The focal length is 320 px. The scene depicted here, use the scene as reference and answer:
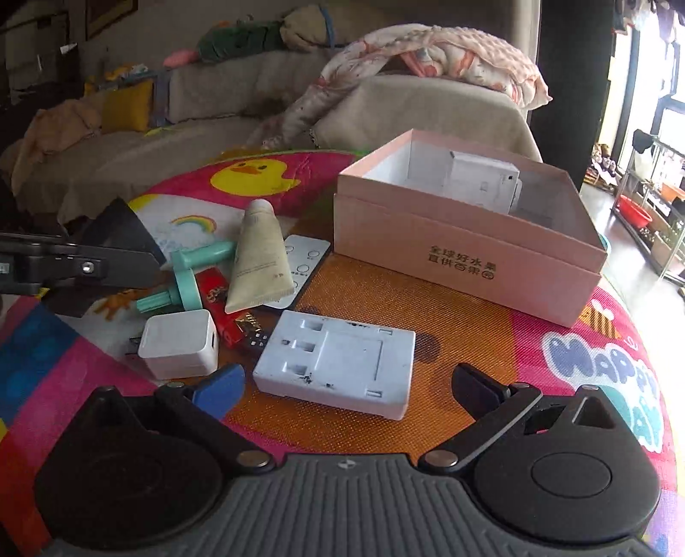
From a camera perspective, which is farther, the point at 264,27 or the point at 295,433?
the point at 264,27

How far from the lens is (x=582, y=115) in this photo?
657 millimetres

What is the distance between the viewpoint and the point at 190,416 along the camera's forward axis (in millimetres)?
71

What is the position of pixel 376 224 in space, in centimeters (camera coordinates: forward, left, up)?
(22.2, -2.1, 4.5)

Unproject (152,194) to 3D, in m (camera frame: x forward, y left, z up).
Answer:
(0.338, 0.246, 0.119)

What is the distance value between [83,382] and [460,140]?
1.375 ft

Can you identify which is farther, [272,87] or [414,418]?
[272,87]

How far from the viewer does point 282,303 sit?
199 millimetres

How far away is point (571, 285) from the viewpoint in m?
0.177

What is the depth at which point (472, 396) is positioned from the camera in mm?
105

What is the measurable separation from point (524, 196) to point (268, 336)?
1.063 ft

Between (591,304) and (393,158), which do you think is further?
(393,158)

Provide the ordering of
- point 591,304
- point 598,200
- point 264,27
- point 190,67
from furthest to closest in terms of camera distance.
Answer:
point 598,200 → point 190,67 → point 264,27 → point 591,304

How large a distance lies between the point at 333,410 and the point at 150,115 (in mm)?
1620

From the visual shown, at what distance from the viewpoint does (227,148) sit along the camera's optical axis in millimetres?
722

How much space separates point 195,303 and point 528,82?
61.1cm

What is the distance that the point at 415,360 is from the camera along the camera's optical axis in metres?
0.178

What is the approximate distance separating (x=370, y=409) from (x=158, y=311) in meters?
0.157

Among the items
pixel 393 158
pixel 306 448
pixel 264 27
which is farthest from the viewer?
pixel 264 27

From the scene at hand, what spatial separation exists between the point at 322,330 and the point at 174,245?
0.178 m

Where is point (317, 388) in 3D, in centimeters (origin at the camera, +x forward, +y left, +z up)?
(14.3, 1.4, -4.6)

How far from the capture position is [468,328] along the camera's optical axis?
0.197 metres

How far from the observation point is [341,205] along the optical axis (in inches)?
8.86
